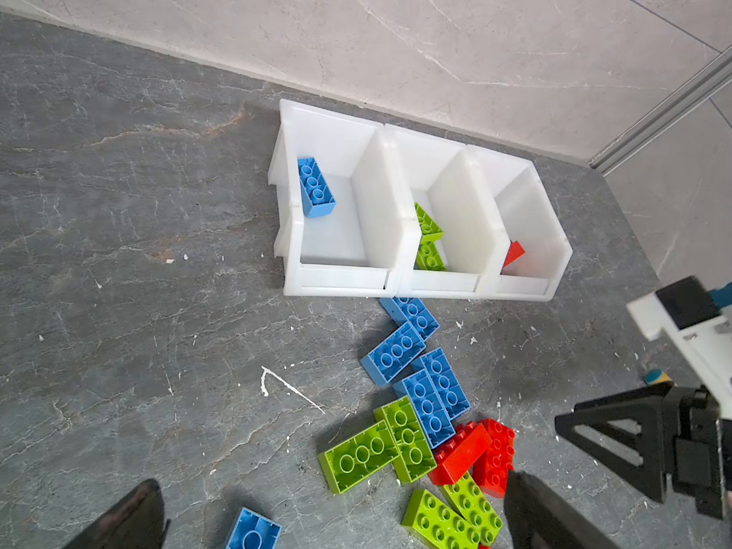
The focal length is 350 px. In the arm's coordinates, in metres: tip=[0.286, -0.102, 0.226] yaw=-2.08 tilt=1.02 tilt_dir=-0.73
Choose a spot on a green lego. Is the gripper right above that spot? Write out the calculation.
Green lego: pixel (437, 527)
Spot straight below the gripper: (243, 511)
Gap right in the picture: about 0.164 m
Gap up in the picture: about -0.011 m
Picture right, in the arm's axes = (cos(yaw), sin(yaw)) = (cos(-2.08), sin(-2.08)) = (-0.487, -0.873)
Picture up, in the arm's axes = (-sin(yaw), cos(yaw)) = (0.873, -0.487)
Move = gap right * picture right + gap up * picture up = 0.164 * (-0.487, -0.873) + (-0.011) * (0.873, -0.487) = (-0.089, -0.138) m
Goal = tip + move = (0.286, -0.102) + (-0.089, -0.138) = (0.197, -0.240) m
Distance to move = sqrt((-0.089)^2 + (-0.138)^2) = 0.164 m
Lined up (within 0.02 m)? 0.164 >= 0.02, so no
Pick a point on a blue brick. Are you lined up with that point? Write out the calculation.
Blue brick: pixel (433, 360)
Spot straight below the gripper: (243, 511)
Gap right in the picture: about 0.178 m
Gap up in the picture: about 0.128 m
Picture right, in the arm's axes = (cos(yaw), sin(yaw)) = (cos(-2.08), sin(-2.08)) = (-0.487, -0.873)
Picture up, in the arm's axes = (-sin(yaw), cos(yaw)) = (0.873, -0.487)
Move = gap right * picture right + gap up * picture up = 0.178 * (-0.487, -0.873) + 0.128 * (0.873, -0.487) = (0.025, -0.218) m
Goal = tip + move = (0.286, -0.102) + (0.025, -0.218) = (0.311, -0.320) m
Distance to move = sqrt(0.025^2 + (-0.218)^2) = 0.219 m
Lined up (within 0.02 m)? 0.219 >= 0.02, so no
